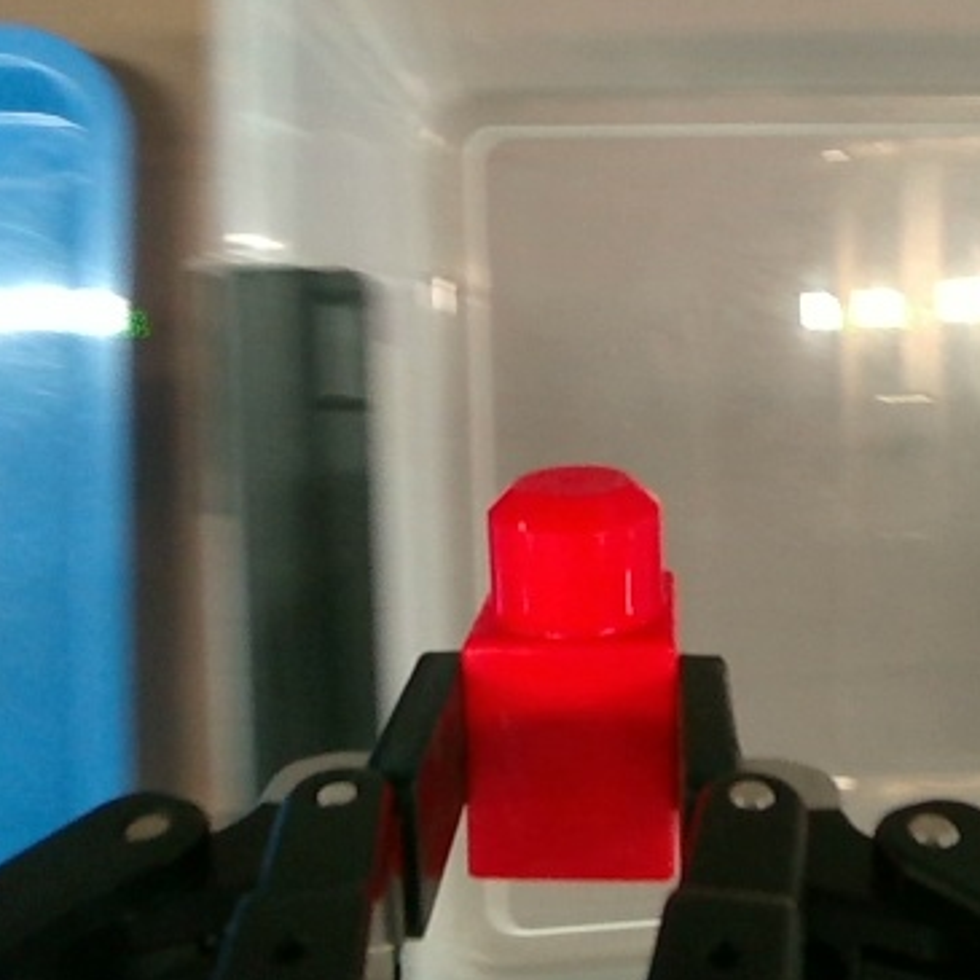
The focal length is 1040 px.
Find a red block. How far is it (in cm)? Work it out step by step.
Location: (567, 648)
Endpoints: (570, 468), (570, 879)
Size in the image = 879 - 468 = 411 px
Physical size ≈ 5.8 cm
Depth = focal length * physical size / size in the image = 1040 * 5.8 / 411 = 14.7 cm
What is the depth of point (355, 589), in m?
0.223
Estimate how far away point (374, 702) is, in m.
0.224
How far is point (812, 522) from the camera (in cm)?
39.7
